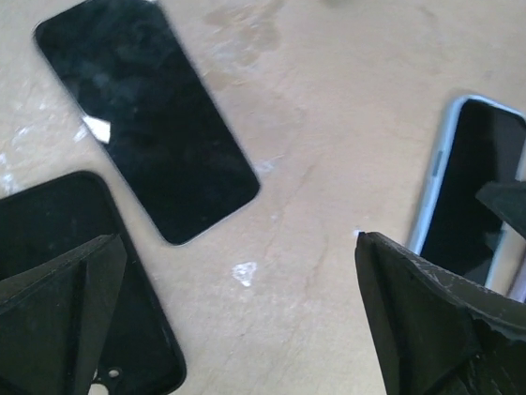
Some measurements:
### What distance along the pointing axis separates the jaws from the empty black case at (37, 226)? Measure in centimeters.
about 4.7 cm

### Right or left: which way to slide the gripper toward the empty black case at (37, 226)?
left

